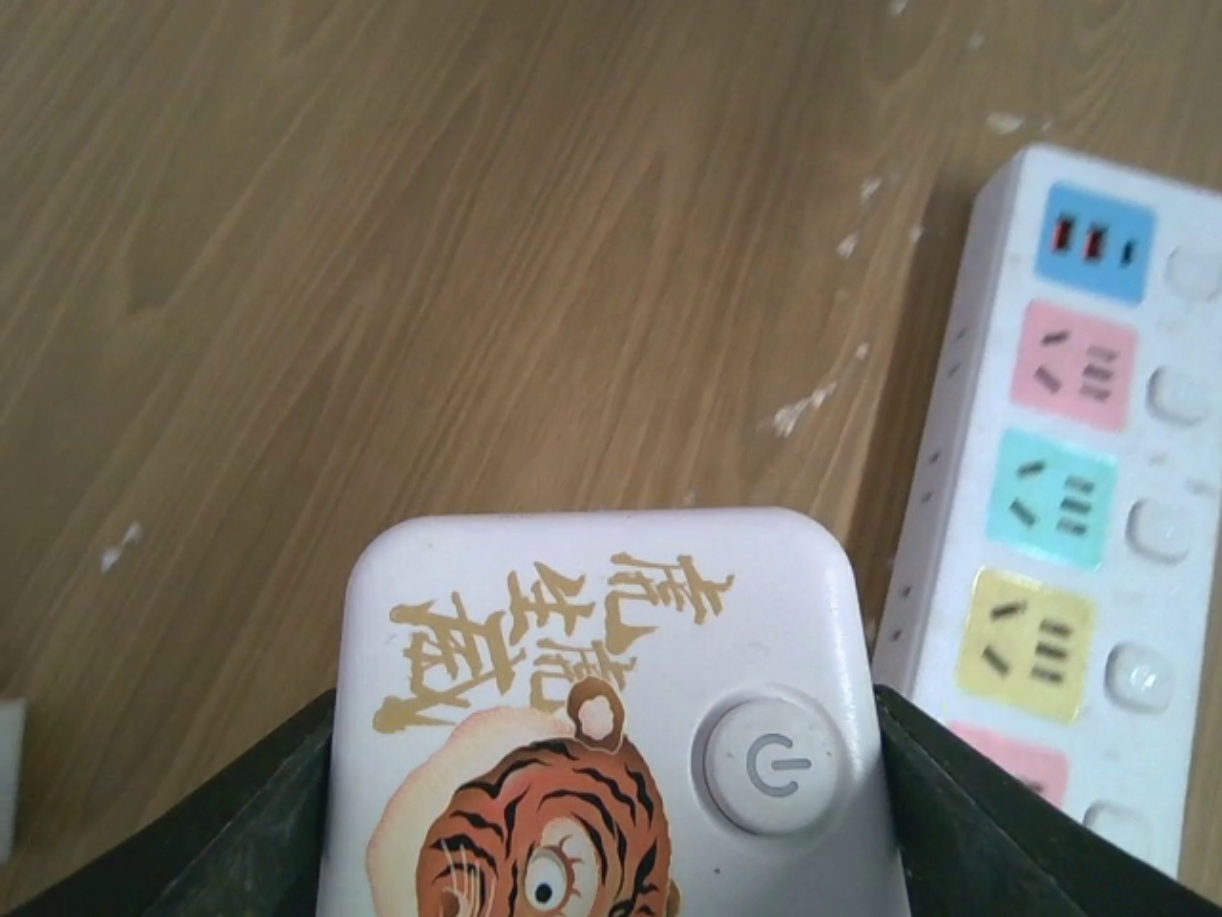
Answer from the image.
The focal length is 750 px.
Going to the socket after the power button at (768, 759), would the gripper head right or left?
Right
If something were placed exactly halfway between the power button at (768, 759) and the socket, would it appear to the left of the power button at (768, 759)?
No
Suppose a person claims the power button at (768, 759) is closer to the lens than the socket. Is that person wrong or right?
Right
